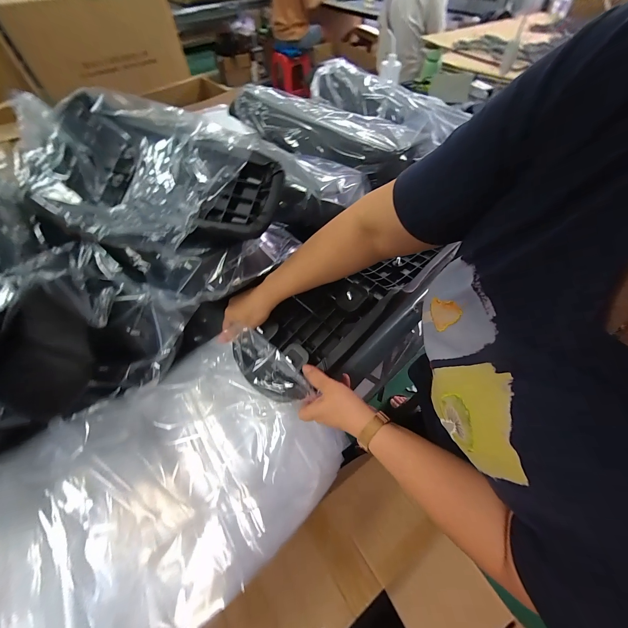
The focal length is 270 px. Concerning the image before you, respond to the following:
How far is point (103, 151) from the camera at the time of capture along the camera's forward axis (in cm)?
43.4

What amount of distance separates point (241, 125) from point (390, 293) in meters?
0.675

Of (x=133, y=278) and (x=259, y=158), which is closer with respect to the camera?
(x=259, y=158)

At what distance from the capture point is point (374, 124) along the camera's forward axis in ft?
2.058

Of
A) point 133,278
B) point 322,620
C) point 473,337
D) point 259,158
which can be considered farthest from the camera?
point 322,620

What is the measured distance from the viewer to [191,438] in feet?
1.368

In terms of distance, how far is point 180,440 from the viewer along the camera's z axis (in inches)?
16.30

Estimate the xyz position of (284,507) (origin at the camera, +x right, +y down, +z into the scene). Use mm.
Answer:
(-44, 286, 398)

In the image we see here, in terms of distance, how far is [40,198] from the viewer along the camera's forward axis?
39.5cm

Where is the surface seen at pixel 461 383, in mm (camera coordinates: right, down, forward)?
(137, 64, 250)

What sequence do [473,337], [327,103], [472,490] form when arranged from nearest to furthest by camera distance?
[473,337] → [472,490] → [327,103]

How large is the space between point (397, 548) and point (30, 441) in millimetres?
672

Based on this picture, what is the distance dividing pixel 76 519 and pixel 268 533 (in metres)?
0.264

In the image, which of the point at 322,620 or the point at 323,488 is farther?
the point at 322,620

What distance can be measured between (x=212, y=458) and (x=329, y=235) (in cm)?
36.8

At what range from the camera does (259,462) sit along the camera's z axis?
0.405m

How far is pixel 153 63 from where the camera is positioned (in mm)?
1505

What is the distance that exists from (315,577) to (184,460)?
0.590m

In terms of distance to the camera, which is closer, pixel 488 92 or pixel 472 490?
pixel 472 490

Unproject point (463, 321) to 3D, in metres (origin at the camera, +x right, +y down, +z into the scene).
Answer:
(0.143, 0.007, 0.257)

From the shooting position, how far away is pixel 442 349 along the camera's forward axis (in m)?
0.280

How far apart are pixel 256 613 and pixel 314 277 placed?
788 mm

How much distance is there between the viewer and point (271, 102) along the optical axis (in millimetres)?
712
